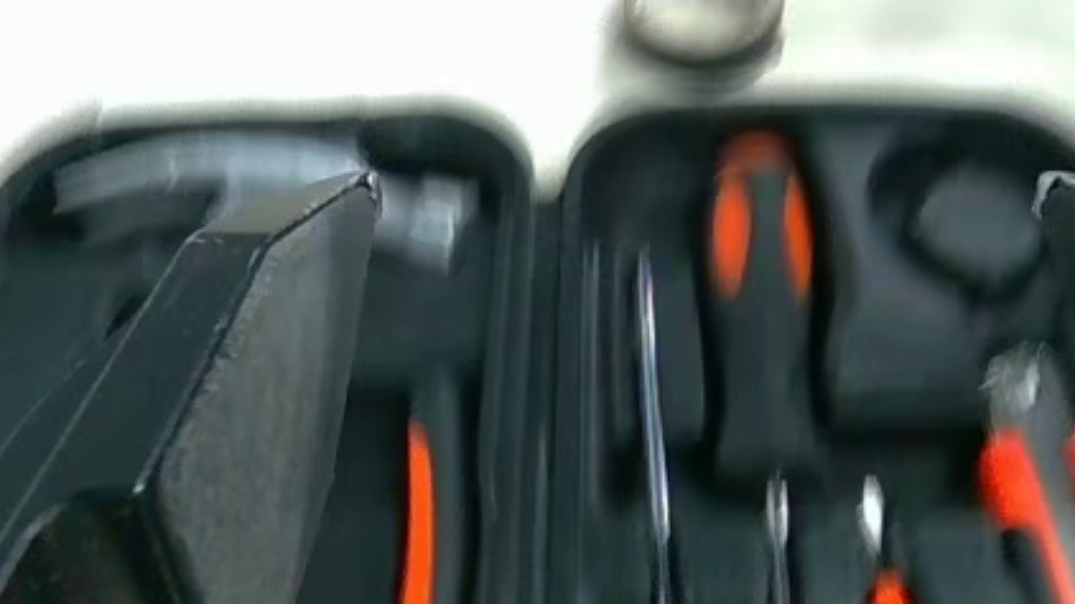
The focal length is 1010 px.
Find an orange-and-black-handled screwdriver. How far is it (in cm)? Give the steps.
Pixel: (760, 238)
Edges: (708, 308), (812, 305)
Size in the image = √((812 - 708)² + (308 - 305)²) = 104 px
True size ≈ 2.3 cm
Depth = focal length × true size / size in the image = 1010 × 2.3 / 104 = 22.3 cm
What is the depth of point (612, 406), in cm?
20.6
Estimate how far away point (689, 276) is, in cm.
23.0
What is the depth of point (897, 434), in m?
0.208
